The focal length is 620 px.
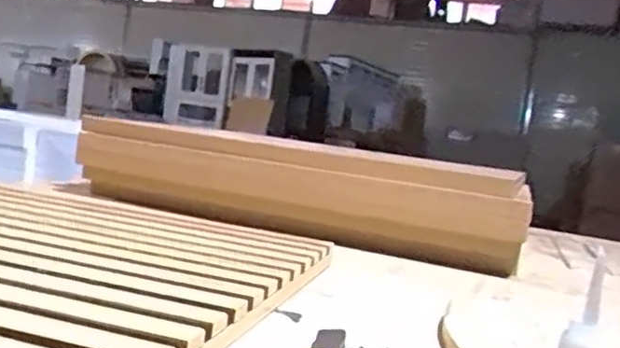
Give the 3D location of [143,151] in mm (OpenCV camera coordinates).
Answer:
(-229, -31, 853)

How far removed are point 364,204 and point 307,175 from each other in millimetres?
77

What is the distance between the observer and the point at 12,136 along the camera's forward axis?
5.960 feet

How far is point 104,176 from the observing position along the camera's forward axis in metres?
0.846

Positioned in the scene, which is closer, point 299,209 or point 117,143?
point 299,209

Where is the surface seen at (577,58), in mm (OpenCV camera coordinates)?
(209, -90, 485)

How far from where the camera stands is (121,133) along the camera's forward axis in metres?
0.868

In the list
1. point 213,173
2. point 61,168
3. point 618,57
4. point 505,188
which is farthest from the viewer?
point 61,168

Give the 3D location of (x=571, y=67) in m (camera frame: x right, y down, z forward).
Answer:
(0.214, -0.087, 0.508)

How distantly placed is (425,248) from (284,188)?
18.1 cm

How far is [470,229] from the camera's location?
664 mm

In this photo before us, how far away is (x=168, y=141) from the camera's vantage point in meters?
0.853

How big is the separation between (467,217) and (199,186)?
1.145 feet

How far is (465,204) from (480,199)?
0.055ft

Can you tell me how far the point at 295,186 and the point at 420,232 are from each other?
159mm

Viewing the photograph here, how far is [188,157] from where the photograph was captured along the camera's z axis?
0.823 m

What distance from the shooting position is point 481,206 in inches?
25.94

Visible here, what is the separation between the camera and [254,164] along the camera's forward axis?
763 millimetres

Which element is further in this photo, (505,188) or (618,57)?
(505,188)

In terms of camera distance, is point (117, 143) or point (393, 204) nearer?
point (393, 204)

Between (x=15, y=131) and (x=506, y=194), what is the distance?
1588mm

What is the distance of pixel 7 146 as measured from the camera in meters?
1.811

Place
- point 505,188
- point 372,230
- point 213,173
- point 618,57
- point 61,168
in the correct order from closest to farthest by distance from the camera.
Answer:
point 618,57
point 505,188
point 372,230
point 213,173
point 61,168
